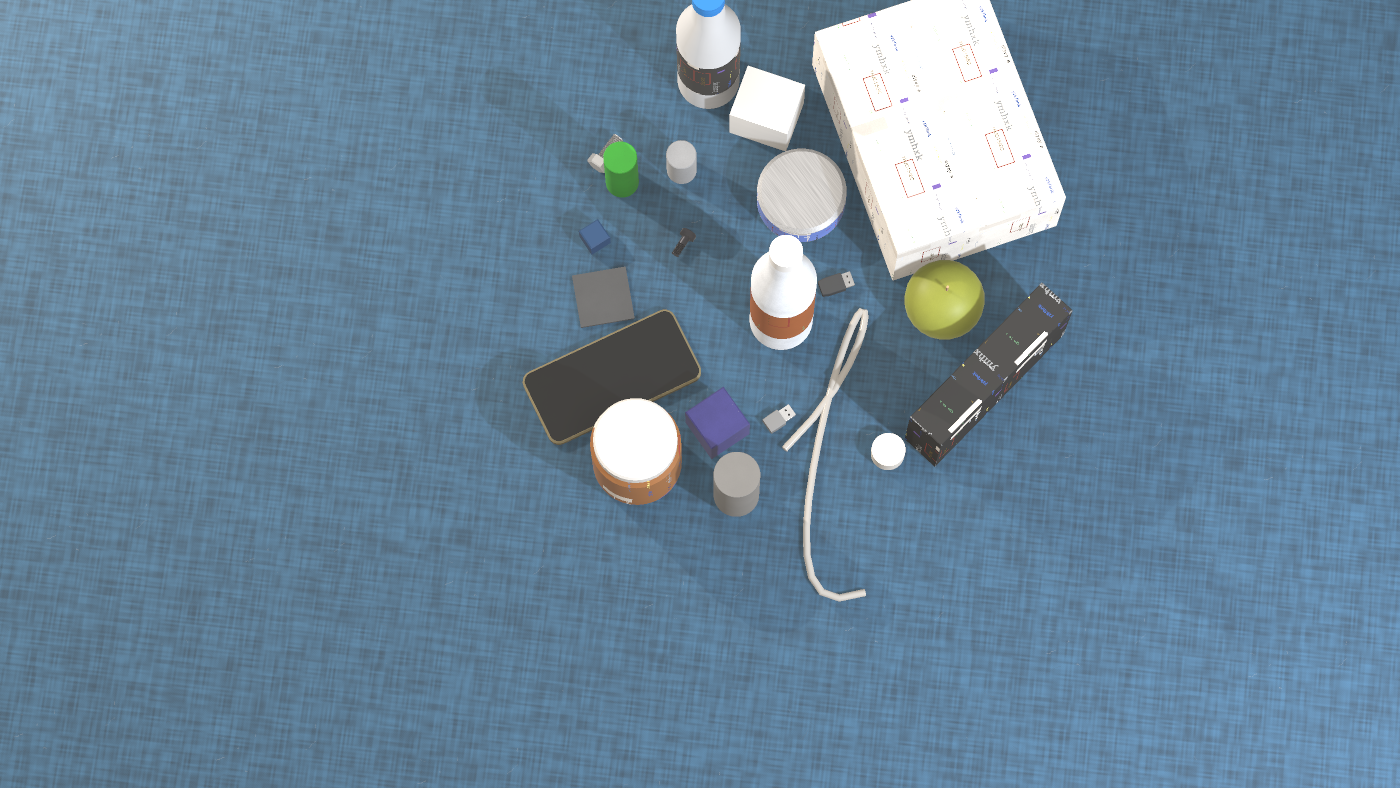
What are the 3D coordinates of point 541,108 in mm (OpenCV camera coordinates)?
(-153, -275, 3330)

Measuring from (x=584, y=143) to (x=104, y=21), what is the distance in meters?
0.483

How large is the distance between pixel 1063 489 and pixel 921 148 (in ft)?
1.135

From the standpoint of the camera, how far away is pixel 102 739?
3.184 m

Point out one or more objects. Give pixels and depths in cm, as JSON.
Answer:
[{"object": "block", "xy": [717, 422], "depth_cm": 321.0}]

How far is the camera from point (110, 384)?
3265 millimetres

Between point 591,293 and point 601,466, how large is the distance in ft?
0.665

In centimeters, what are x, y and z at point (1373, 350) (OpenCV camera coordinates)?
(63.7, -4.1, 326.9)

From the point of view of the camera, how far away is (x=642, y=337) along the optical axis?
10.715 ft

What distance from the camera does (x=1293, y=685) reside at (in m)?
3.192

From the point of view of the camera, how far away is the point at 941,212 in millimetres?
3205

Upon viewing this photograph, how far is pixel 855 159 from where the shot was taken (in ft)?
10.706

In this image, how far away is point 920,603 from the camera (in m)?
3.212

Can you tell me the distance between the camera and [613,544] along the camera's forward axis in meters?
3.226

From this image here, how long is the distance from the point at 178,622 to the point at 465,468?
30.2cm
